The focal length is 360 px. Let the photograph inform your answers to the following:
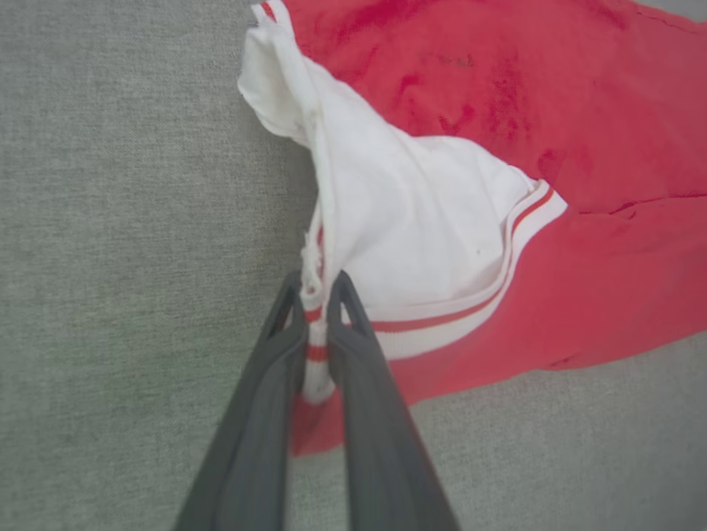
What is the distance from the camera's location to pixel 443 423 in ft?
0.558

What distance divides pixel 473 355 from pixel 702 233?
0.603 feet

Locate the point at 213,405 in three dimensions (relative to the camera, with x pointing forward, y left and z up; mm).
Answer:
(138, 54, -54)

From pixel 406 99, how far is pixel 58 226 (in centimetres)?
15.7

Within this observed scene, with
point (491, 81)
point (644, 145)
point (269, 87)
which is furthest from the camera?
point (644, 145)

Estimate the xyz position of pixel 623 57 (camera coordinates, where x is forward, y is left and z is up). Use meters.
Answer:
(0.237, -0.179, 0.138)

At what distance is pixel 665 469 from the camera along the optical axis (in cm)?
22.2

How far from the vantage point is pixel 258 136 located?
0.155 meters

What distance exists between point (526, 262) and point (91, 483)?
0.672 feet

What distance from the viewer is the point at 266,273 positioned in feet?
0.486

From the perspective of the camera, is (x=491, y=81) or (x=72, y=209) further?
(x=491, y=81)

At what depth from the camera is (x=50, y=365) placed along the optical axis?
0.399 feet

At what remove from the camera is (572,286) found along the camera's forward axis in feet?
0.632

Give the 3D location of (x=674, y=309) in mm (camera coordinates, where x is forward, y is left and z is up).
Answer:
(220, -192, -26)

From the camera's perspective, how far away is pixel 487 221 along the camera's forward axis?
152 millimetres

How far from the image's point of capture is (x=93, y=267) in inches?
5.08

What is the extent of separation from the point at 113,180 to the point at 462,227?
13.8 cm

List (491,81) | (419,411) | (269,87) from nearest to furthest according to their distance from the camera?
(269,87)
(419,411)
(491,81)

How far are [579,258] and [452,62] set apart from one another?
0.122m

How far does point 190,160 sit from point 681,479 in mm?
336

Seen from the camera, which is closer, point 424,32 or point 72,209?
point 72,209

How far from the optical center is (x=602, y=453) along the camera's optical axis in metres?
0.202

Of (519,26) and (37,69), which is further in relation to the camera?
(519,26)
